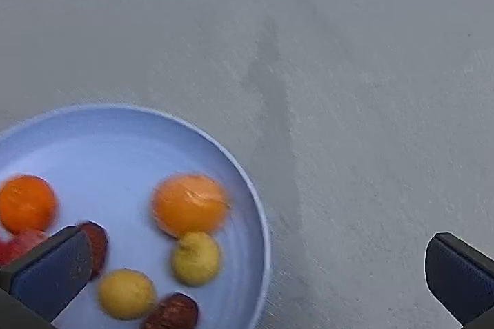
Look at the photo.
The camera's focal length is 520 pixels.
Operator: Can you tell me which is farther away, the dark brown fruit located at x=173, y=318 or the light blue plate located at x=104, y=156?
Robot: The light blue plate.
